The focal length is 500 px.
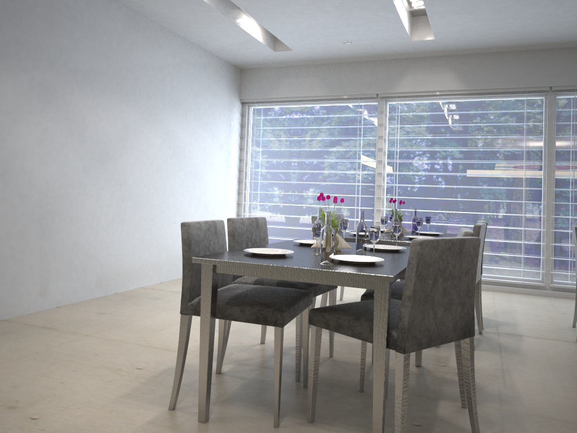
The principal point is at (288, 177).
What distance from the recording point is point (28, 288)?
3.48 metres

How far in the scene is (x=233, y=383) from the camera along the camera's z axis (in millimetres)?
2336

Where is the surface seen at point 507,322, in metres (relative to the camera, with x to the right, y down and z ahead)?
(1.67, 1.10, 3.79)

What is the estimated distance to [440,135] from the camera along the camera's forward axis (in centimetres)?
550

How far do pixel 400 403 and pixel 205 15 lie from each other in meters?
3.80

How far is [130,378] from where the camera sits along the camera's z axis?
7.71ft

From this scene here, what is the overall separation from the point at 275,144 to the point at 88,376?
4.28 m

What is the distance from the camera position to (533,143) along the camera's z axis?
5235mm

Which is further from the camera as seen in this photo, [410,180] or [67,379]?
[410,180]

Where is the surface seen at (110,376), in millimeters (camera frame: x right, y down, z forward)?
(-848, 946, 2369)

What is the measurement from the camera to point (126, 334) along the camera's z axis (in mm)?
3069

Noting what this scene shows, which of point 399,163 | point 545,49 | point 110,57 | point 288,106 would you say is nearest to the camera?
point 110,57

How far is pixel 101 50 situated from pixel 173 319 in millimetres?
2243

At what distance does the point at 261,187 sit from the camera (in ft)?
20.9

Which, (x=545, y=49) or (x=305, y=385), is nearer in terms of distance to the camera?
(x=305, y=385)

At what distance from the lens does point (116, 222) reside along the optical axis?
14.1 feet

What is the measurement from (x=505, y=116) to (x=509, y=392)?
12.0 ft

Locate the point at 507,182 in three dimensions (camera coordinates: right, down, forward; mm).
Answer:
(2332, 54, 5307)

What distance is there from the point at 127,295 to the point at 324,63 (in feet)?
11.3

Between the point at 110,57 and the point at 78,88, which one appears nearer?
the point at 78,88

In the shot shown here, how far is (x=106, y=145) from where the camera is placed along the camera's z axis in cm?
416

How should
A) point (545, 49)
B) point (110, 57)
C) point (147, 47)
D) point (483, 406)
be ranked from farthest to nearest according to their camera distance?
point (545, 49) → point (147, 47) → point (110, 57) → point (483, 406)

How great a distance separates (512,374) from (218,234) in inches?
67.3
